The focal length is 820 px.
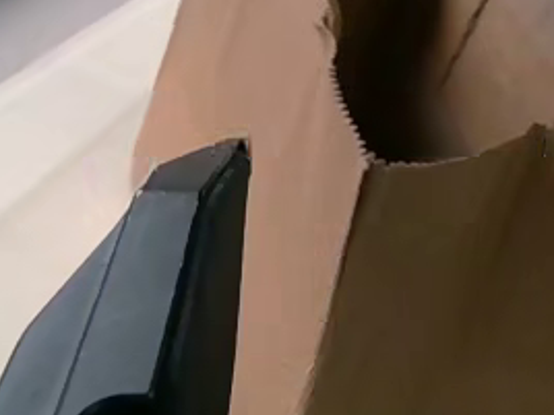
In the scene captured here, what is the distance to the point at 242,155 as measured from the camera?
0.100 meters

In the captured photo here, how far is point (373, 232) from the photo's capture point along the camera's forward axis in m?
0.130

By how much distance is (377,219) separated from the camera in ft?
0.426

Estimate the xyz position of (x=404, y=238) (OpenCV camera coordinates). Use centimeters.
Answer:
(2.1, 0.5, 13.3)

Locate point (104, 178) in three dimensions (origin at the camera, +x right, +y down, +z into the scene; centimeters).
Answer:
(-7.5, -1.4, 36.8)

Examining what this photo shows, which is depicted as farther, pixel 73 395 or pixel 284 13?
pixel 284 13

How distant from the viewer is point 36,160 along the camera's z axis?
0.365 metres

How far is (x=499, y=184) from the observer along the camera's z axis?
135 millimetres

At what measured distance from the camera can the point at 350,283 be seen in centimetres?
13.3

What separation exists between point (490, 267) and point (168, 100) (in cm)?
18.2

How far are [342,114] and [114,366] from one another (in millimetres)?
85

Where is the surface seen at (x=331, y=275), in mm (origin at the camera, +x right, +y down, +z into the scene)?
(9, 11, 133)

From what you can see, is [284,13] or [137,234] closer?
[137,234]

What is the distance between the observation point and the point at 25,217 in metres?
0.336

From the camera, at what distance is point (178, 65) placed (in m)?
0.288

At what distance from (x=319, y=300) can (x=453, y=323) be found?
0.026 meters

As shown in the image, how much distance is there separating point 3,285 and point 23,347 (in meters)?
0.248

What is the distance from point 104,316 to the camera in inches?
2.73

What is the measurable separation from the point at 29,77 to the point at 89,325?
0.368 metres

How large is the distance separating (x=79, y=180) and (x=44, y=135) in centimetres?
3.5
